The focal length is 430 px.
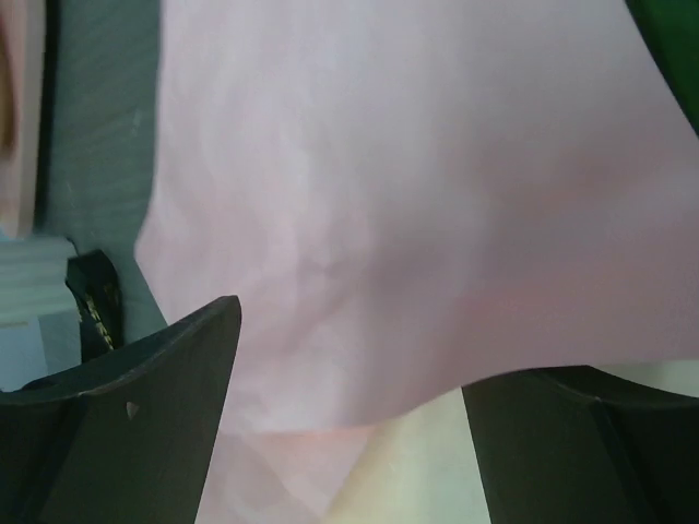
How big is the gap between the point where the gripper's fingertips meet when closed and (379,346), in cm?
4.7

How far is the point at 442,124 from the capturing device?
155mm

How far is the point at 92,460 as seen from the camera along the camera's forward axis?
2.64 inches

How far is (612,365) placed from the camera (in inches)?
5.07

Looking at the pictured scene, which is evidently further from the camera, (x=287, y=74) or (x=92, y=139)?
(x=92, y=139)

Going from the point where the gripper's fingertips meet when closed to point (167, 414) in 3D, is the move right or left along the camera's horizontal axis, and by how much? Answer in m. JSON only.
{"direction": "left", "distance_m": 0.038}

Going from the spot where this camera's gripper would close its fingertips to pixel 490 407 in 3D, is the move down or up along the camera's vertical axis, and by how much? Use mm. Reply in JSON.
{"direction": "down", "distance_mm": 20}

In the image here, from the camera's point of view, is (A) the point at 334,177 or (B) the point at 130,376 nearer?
(B) the point at 130,376

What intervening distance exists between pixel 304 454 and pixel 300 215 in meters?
0.134

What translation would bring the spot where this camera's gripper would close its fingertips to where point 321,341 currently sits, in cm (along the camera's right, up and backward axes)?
(-1.2, -2.2, -6.3)

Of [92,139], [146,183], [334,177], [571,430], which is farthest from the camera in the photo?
[92,139]

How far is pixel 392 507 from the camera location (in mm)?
201

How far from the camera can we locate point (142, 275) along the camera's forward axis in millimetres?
355

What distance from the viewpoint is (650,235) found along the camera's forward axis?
118 millimetres

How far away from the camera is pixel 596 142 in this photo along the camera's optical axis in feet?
0.404

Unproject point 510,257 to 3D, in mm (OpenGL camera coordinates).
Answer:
(54, 1, -144)

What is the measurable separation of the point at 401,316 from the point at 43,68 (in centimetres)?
45.0

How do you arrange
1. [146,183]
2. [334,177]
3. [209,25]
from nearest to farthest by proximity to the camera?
[334,177] < [209,25] < [146,183]

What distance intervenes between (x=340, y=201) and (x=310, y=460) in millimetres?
145

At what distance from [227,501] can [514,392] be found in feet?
0.930

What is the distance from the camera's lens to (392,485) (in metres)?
0.199

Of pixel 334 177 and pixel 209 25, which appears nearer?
pixel 334 177

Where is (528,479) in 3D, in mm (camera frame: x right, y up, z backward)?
(36, -45, -87)

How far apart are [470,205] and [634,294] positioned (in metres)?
0.057

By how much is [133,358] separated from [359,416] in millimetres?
135

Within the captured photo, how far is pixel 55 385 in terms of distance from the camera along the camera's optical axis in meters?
0.072

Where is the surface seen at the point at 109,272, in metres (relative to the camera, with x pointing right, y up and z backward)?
(-0.225, -0.010, -0.395)
